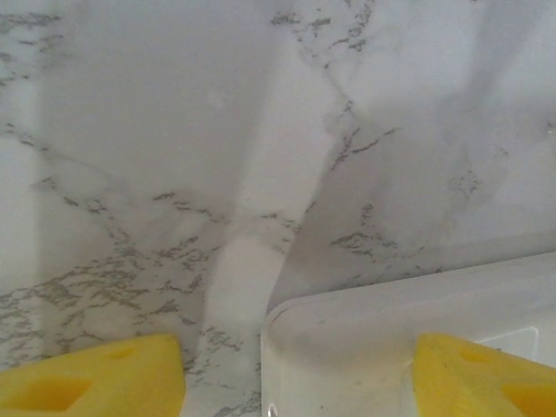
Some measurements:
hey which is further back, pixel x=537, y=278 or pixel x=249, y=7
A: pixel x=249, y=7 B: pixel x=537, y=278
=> B
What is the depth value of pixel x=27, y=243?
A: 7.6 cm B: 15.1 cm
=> A
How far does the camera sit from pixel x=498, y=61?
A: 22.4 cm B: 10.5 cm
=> B
